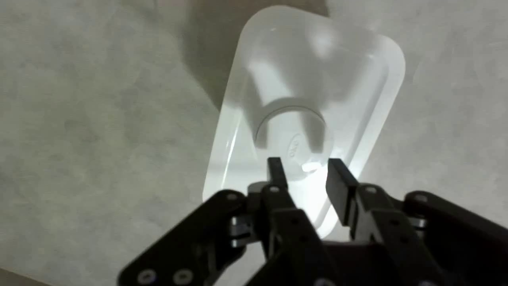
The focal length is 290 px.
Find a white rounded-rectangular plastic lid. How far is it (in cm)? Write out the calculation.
Position in the image: (316, 76)
Edge pixels: (224, 95), (374, 142)
Size in pixels = √((374 − 224)² + (142 − 95)²) = 157 px
True size ≈ 10.8 cm
Depth = focal length × true size ÷ size in pixels = 290 × 10.8 ÷ 157 = 19.9 cm
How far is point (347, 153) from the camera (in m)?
0.21
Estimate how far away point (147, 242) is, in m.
0.45
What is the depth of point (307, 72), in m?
0.19
